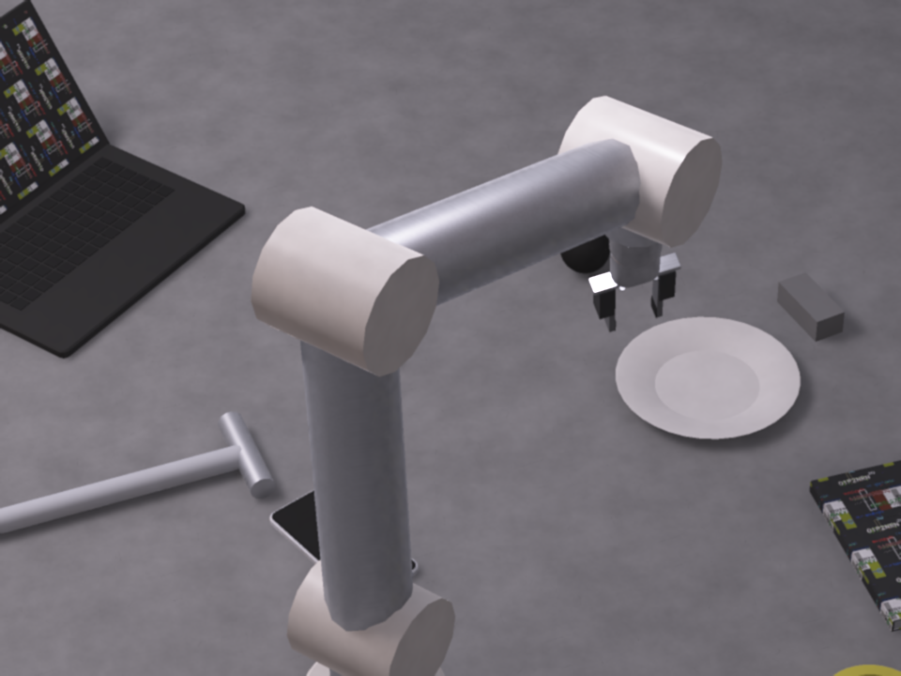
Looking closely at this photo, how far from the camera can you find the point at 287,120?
3.390m

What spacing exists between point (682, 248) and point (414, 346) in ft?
3.010

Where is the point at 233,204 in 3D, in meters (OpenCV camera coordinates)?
(-0.250, -0.154, 3.249)

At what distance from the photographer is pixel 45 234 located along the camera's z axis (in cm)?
321.0

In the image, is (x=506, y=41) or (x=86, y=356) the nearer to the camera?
(x=86, y=356)

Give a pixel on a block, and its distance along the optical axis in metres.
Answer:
[810,307], 3.067 metres

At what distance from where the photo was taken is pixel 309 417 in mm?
2396

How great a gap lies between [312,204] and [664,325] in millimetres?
461

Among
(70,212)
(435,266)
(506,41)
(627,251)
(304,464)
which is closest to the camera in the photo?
(435,266)

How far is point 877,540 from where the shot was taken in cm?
281.3

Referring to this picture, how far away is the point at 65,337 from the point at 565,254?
55.7 centimetres

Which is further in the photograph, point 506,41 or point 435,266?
point 506,41

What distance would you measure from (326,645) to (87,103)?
3.273ft

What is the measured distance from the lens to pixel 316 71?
3466mm

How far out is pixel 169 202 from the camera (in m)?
3.253

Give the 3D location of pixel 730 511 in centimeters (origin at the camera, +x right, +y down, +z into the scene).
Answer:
(28.4, 17.6, 286.9)

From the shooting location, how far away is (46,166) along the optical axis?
129.00 inches

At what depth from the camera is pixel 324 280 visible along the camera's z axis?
2267mm

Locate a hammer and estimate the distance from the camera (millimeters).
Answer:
(152,480), 2886 millimeters
